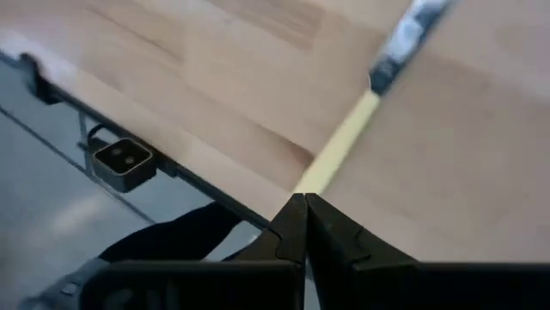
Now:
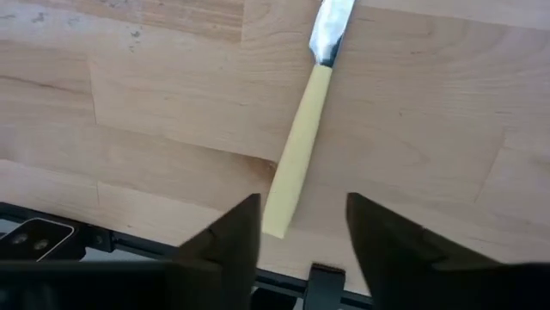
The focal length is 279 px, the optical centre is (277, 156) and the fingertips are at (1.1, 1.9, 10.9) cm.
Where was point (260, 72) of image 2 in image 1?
[319, 80]
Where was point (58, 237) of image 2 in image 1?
[140, 157]
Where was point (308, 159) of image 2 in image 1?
[342, 161]
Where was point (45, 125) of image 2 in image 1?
[145, 71]
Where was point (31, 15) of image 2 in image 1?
out of view
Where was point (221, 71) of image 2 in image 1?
[289, 70]
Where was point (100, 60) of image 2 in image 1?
[197, 35]
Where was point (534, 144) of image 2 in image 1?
out of view
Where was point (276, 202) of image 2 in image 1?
[308, 186]
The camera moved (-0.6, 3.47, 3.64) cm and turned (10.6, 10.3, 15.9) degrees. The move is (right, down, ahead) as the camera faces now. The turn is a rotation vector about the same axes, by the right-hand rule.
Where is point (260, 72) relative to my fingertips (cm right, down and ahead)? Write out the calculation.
In image 1: (319, 80)
Lens distortion: small
Corrected for the turn = (319, 80) rotated by (-10.6, -10.3, -15.9) degrees = (254, 132)
Disparity in y = 132 − 72 = 60 px
Pixels from centre = 132 − 156 = -24 px
Depth = (focal length × move down − pixels from centre × move ahead) ÷ disparity = (279 × 3.47 − (-24) × 3.64) ÷ 60 = (968.13 − (-87.36)) ÷ 60 = 1055.49 ÷ 60 = 17.6 cm
Right of the camera = (x − centre x) × depth ÷ focal length = (260 − 277) × 17.6 ÷ 279 = -1.1 cm
Down from the camera = (y − centre y) × depth ÷ focal length = (72 − 156) × 17.6 ÷ 279 = -5.3 cm
Offset = (right, down, depth) − fingertips = (-1.1, -5.3, 17.6) − (1.1, 1.9, 10.9) = (-2.2, -7.2, 6.7) cm
Between the fingers? no
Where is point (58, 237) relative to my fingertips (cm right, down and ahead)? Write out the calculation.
In image 1: (140, 157)
Lens distortion: small
Corrected for the turn = (140, 157) rotated by (-10.6, -10.3, -15.9) degrees = (80, 263)
Disparity in y = 263 − 237 = 26 px
Pixels from centre = 263 − 156 = 107 px
Depth = (focal length × move down − pixels from centre × move ahead) ÷ disparity = (279 × 3.47 − 107 × 3.64) ÷ 26 = (968.13 − 389.48) ÷ 26 = 578.65 ÷ 26 = 22.3 cm
Right of the camera ≈ -17.8 cm
Down from the camera ≈ 6.5 cm
Offset = (right, down, depth) − fingertips = (-17.8, 6.5, 22.3) − (1.1, 1.9, 10.9) = (-18.9, 4.6, 11.4) cm
Between the fingers? no
